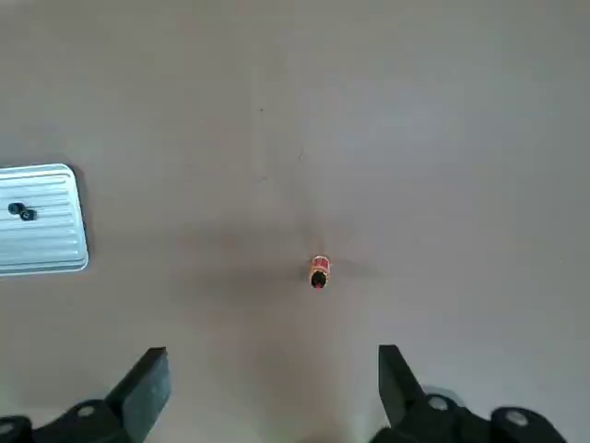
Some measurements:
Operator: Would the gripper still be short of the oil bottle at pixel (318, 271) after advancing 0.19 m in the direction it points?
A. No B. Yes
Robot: B.
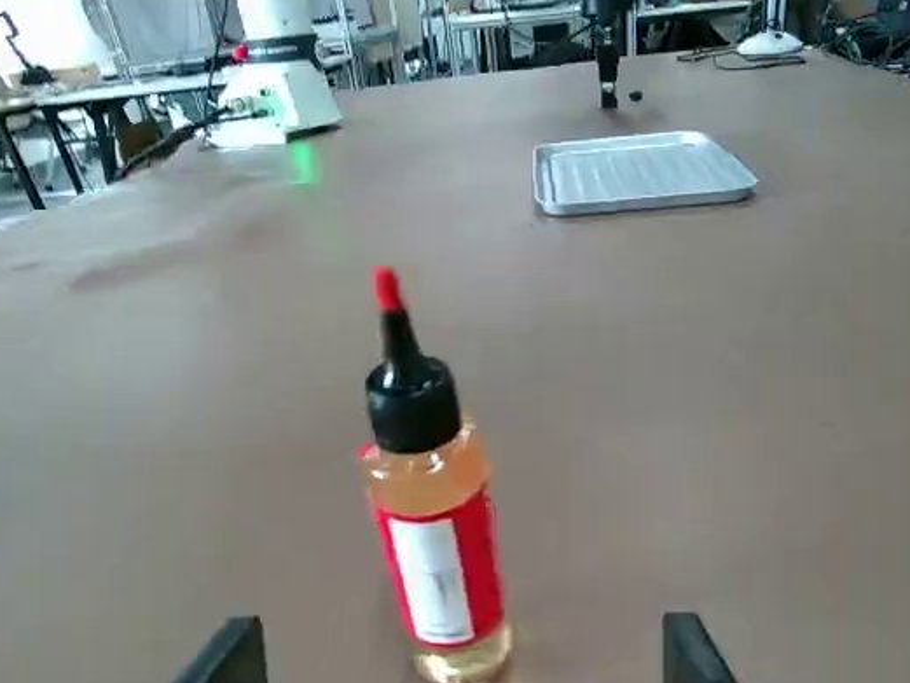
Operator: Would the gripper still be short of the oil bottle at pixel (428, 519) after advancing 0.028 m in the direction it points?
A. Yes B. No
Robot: B.
